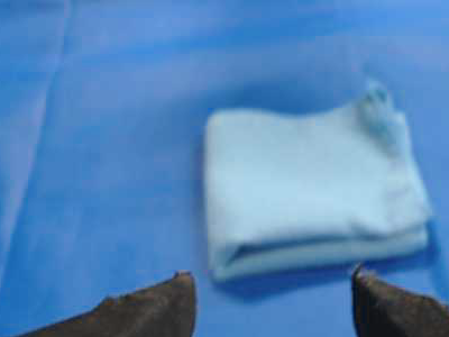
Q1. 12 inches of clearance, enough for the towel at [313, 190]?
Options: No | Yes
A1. Yes

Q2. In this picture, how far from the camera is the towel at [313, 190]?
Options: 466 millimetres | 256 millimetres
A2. 466 millimetres

